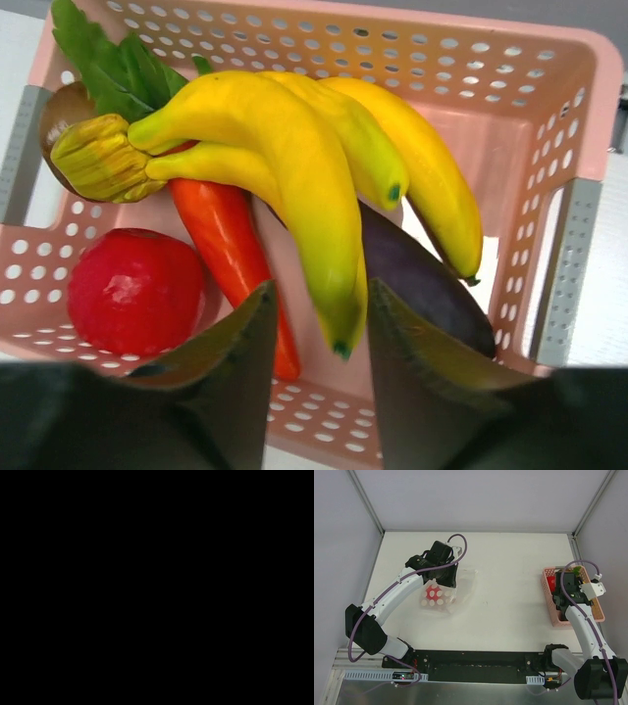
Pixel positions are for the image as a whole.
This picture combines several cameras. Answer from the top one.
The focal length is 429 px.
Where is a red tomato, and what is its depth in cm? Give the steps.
Location: (135, 290)
Edge pixels: (126, 355), (145, 229)
Size in the image = sqrt((145 - 126)^2 + (355 - 229)^2) = 127 px
True size: about 7.2 cm
Distance from the camera = focal length * true size / size in the image = 429 * 7.2 / 127 = 24.3 cm
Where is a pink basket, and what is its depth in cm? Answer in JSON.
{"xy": [499, 40], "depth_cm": 19.6}
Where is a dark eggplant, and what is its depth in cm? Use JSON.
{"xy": [421, 279], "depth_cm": 21.8}
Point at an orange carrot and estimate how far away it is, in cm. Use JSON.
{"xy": [225, 236], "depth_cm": 25.0}
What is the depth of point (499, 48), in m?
0.200
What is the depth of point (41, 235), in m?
0.261
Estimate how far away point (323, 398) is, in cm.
24.4
